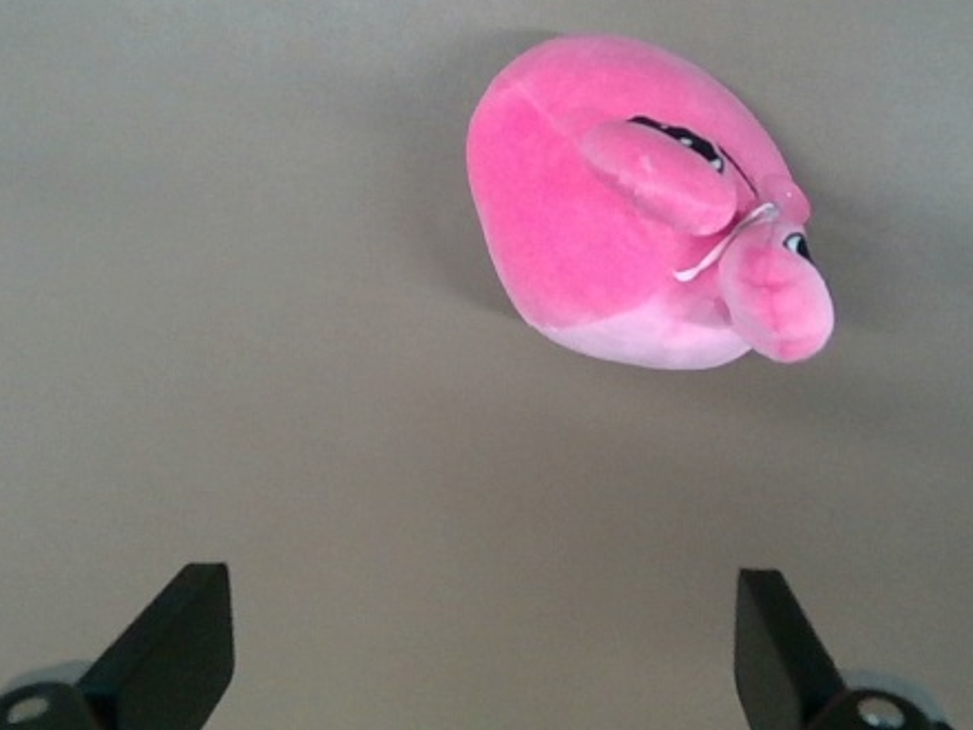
Prompt: Tell me the gap between the fingertips and the pink toy.
[a] 0.182 m
[b] 0.311 m
Response: a

